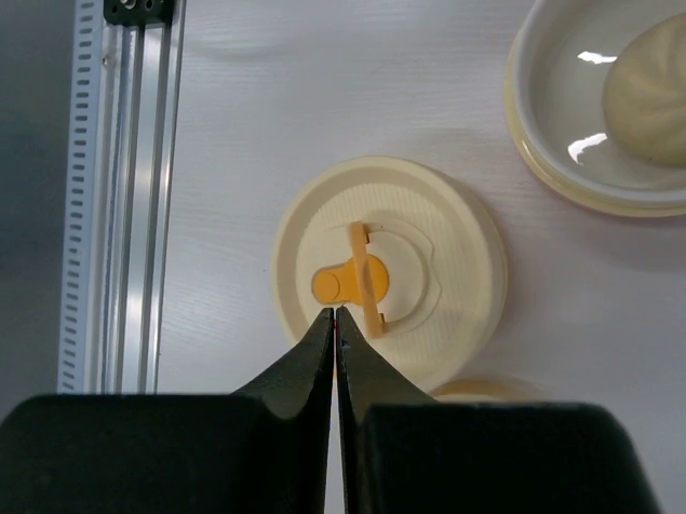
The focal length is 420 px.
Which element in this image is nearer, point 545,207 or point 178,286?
point 545,207

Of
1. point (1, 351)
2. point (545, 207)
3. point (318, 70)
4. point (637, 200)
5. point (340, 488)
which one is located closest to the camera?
point (340, 488)

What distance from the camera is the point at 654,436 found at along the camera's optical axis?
0.678ft

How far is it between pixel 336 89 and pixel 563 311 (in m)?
0.190

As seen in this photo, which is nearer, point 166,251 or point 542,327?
point 542,327

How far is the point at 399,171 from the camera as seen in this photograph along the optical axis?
0.629ft

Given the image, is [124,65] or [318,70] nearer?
[318,70]

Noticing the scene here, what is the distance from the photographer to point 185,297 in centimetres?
34.0

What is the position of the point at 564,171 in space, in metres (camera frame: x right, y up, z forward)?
(0.090, 0.035, 0.170)

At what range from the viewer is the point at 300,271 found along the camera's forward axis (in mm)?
220

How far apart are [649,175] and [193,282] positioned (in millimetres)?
301

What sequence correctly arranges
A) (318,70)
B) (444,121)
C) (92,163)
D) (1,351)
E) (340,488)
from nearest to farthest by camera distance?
(340,488)
(444,121)
(318,70)
(92,163)
(1,351)

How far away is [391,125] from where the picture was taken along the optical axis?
259 mm

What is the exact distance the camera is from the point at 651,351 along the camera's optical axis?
0.206 metres

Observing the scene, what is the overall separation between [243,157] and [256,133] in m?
0.020

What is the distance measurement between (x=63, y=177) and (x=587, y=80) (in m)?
0.428

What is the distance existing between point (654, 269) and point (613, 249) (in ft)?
0.065

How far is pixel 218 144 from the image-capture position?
0.319m

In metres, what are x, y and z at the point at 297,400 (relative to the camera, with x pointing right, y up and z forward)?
(-0.008, -0.025, 0.075)

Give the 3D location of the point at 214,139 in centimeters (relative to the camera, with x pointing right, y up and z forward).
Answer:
(-9.7, 8.9, 32.0)

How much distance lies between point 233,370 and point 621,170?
27.8 centimetres

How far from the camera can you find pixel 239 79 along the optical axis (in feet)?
1.009

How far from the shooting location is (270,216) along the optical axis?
301 mm
